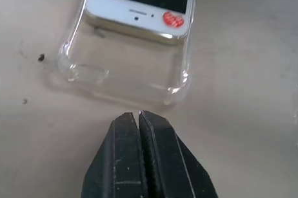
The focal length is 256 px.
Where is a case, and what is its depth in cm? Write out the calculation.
Pixel: (125, 71)
Opposite edges: (76, 16), (188, 65)
Size in the image = sqrt((188 - 76)^2 + (65 - 16)^2) = 122 px
Physical size ≈ 5.9 cm
Depth = focal length * physical size / size in the image = 256 * 5.9 / 122 = 12.4 cm
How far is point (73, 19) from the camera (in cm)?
12.3
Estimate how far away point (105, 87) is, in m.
0.112
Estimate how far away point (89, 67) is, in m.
0.113
